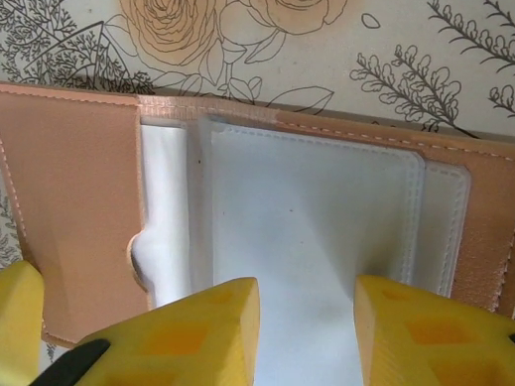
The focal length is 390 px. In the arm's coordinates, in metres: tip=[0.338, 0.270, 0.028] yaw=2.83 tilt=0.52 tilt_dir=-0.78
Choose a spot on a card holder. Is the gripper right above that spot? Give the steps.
Card holder: at (66, 145)
Where the gripper would land: (324, 275)
Gap right in the picture: about -0.082 m
Gap up in the picture: about 0.032 m
Picture right, in the arm's axes = (cos(yaw), sin(yaw)) = (cos(2.83), sin(2.83)) = (-0.952, 0.307)
Picture up, in the arm's axes = (-sin(yaw), cos(yaw)) = (-0.307, -0.952)
Move = gap right * picture right + gap up * picture up = -0.082 * (-0.952, 0.307) + 0.032 * (-0.307, -0.952) = (0.068, -0.056) m
Target = tip + move = (0.338, 0.270) + (0.068, -0.056) = (0.406, 0.214) m
Distance to move = sqrt(0.068^2 + (-0.056)^2) = 0.088 m
Lined up (within 0.02 m)? 0.088 >= 0.02, so no
